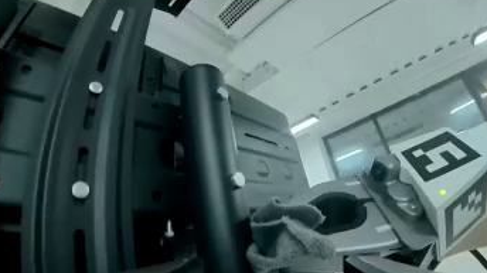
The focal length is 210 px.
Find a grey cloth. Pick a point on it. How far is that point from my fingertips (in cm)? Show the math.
Where the fingertips would meet: at (288, 255), depth ≈ 11.0 cm
Grey cloth: at (283, 235), depth ≈ 13.2 cm
Forward = object depth − fingertip depth = 13.2 − 11.0 = 2.2 cm
Right of the fingertips ≈ -0.2 cm
Down from the fingertips ≈ -0.3 cm
Straight-line distance = √(forward² + right² + down²) = √(2.2² + (-0.2)² + (-0.3)²) = 2.2 cm
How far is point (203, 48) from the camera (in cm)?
176.8
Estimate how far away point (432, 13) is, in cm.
182.2
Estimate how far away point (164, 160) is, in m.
0.191
